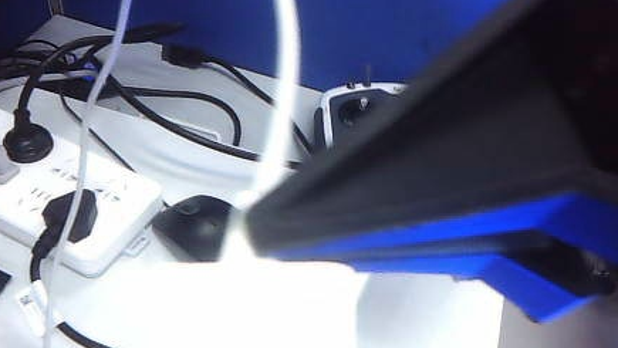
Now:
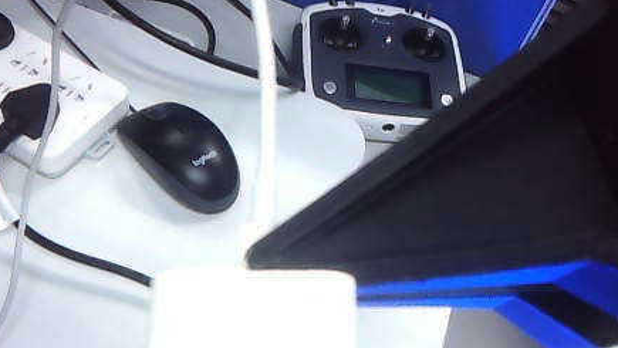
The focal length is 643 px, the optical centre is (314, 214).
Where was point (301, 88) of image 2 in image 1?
hidden
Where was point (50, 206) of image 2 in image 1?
[91, 306]
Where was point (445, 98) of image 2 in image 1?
hidden
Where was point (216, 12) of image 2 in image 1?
[241, 103]
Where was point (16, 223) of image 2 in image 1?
[59, 325]
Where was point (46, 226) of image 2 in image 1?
[87, 326]
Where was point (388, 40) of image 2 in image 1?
hidden
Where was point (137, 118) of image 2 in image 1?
[170, 213]
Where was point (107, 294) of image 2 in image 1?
out of view
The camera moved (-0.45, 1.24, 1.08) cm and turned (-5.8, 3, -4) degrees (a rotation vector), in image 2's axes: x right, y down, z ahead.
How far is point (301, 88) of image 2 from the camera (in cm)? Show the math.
Match in image 1: hidden, so can't triangulate
Depth ≈ 61.0 cm
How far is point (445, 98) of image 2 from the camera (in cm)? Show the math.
Match in image 1: hidden, so can't triangulate
Depth ≈ 63.4 cm
